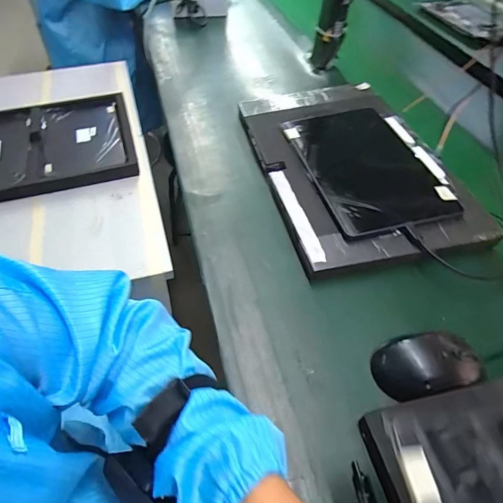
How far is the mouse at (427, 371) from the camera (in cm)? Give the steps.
Edge pixels: (372, 376), (475, 351)
Actual span ~ 11.2 cm
Span in pixels = sqrt((475 - 372)**2 + (376 - 351)**2) = 106 px
Focal length ~ 370 px
Distance = focal length * actual span / span in pixels = 370 * 11.2 / 106 = 39.1 cm
